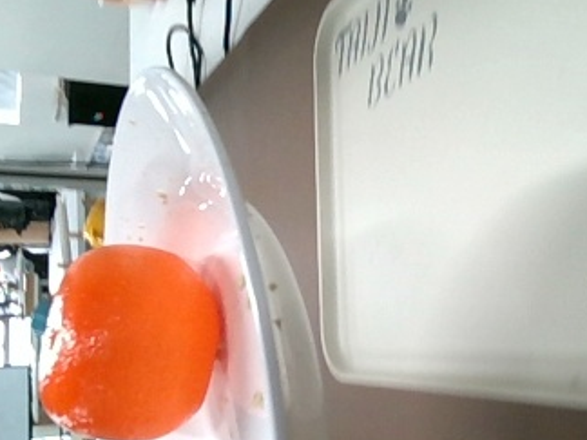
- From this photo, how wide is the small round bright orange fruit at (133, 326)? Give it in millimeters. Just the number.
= 51
